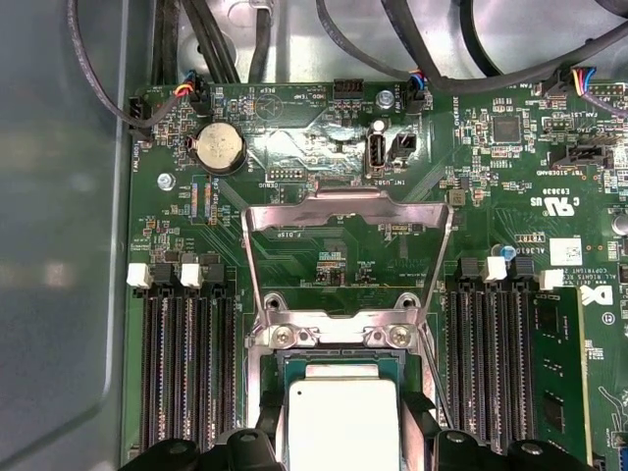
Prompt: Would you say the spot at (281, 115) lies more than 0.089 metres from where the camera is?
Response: Yes

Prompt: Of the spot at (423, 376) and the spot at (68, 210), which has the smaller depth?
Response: The spot at (68, 210)

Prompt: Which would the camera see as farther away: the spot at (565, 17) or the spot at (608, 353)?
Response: The spot at (565, 17)

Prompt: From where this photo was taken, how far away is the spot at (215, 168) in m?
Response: Approximately 0.16 metres

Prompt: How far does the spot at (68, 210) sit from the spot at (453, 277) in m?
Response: Approximately 0.15 metres

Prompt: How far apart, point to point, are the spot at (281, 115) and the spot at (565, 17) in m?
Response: Approximately 0.14 metres

